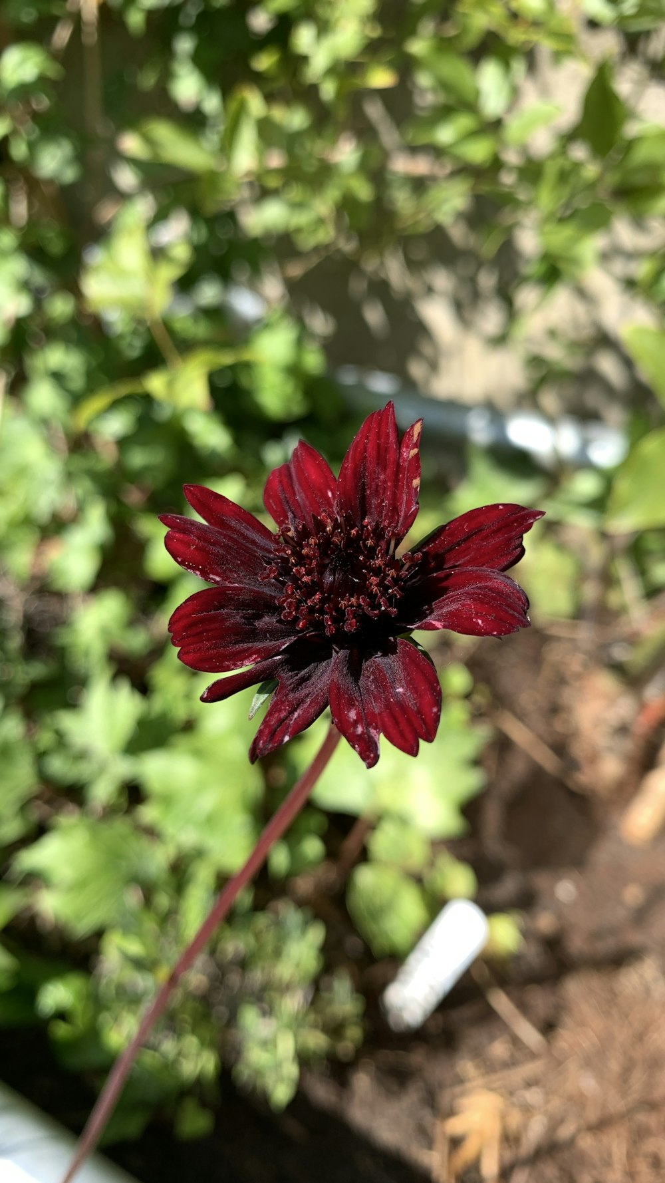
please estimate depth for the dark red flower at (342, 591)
13.9 cm
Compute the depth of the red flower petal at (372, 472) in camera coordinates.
14.3 cm
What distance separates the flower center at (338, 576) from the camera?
13.9 cm
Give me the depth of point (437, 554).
14.0 cm
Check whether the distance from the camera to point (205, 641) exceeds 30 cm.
no
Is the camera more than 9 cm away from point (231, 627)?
yes
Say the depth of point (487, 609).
12.8 cm
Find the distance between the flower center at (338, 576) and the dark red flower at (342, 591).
0.2 cm
